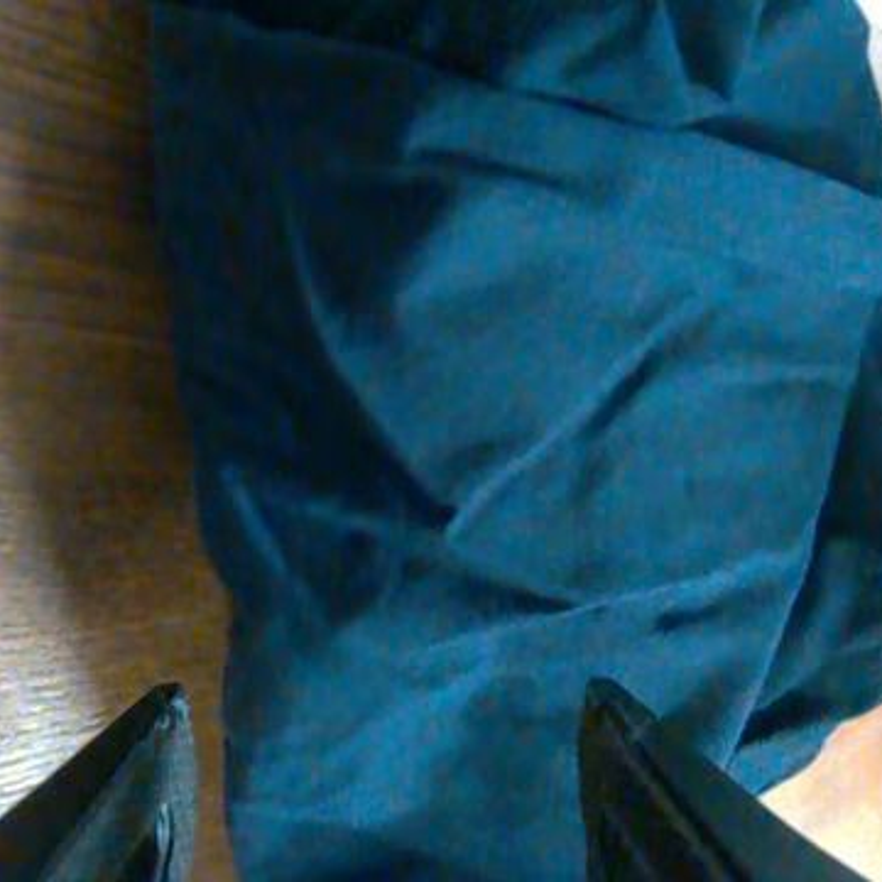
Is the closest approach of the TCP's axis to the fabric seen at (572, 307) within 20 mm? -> no
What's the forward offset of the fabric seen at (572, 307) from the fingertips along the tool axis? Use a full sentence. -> The fabric seen at (572, 307) lies ahead of the gripper tips, along the gripper axis, by 2.8 in.
